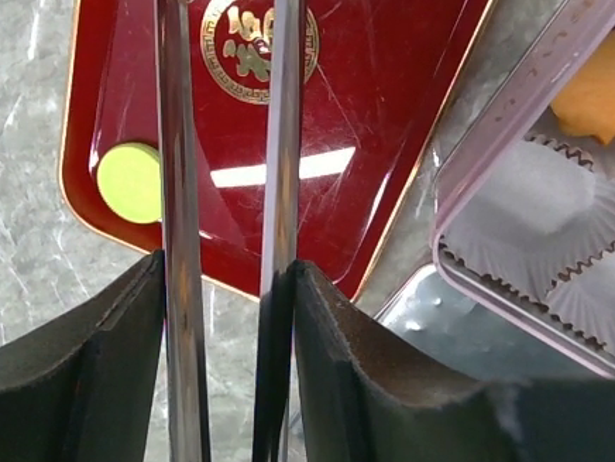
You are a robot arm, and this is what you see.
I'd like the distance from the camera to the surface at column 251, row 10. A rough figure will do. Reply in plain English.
24 cm or so.
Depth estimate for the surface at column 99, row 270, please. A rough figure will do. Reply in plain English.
About 33 cm from the camera.
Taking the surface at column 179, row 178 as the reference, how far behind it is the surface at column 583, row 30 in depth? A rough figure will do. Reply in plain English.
Close to 3 cm.
